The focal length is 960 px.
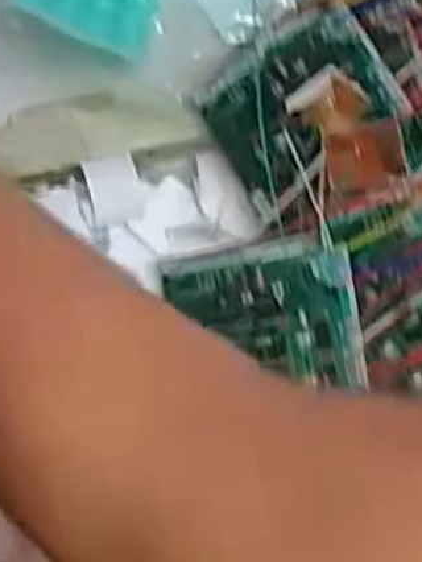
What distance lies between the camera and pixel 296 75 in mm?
361

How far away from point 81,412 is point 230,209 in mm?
234

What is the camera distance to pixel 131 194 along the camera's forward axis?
15.43 inches

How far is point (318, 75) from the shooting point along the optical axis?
1.167 ft

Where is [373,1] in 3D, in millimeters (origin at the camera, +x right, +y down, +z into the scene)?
(61, -104, 351)

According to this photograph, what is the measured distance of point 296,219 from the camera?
35.8 centimetres

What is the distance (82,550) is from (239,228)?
0.754 feet

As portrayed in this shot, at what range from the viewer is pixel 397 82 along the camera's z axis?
34.8 cm

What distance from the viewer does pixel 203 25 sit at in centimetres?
40.4

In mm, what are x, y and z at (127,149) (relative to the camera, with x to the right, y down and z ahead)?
(-34, -54, 394)

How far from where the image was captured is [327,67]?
35.3 cm

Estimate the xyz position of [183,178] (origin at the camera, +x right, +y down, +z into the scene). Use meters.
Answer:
(-0.011, -0.043, 0.399)

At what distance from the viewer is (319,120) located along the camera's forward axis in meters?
0.363

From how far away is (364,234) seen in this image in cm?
35.8
